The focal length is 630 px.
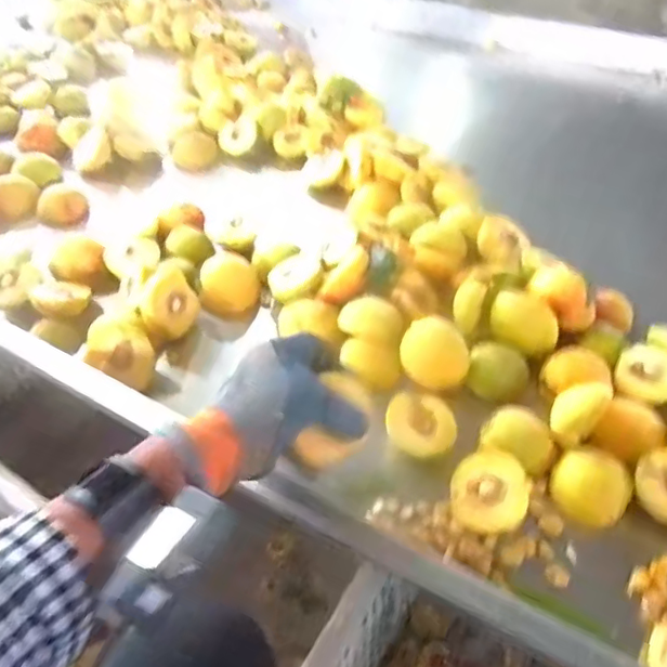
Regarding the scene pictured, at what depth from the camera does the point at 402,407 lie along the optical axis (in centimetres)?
52.3

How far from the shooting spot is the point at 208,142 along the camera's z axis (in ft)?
2.881

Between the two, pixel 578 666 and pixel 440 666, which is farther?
pixel 440 666

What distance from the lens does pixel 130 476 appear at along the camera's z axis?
0.344 m

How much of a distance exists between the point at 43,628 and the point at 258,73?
935mm

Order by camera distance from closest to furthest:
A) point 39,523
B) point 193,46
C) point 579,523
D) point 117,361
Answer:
point 39,523, point 579,523, point 117,361, point 193,46

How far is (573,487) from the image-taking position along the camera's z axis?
484 millimetres

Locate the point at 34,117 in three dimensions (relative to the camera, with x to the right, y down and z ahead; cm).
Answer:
(-44.6, -32.2, 94.3)

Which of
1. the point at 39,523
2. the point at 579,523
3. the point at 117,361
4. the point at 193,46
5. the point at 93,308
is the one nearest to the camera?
the point at 39,523

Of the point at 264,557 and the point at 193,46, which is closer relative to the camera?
the point at 264,557

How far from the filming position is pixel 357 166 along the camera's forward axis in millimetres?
810

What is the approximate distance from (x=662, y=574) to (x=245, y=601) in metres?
0.567

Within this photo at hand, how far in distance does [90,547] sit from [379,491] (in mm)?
237

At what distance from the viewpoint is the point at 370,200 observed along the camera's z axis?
77.4 centimetres

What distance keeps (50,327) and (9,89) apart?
60.5 centimetres

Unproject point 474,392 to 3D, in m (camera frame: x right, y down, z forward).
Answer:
(0.126, 0.053, 0.565)

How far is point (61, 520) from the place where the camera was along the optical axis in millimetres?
321

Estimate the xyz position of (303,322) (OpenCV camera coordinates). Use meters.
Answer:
(-0.029, -0.011, 0.617)

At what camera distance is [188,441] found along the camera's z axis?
1.185ft

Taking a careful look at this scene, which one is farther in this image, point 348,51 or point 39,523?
point 348,51

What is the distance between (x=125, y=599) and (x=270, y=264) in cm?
42.0

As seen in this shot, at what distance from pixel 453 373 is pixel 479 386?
26 millimetres

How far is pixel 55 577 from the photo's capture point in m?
0.304
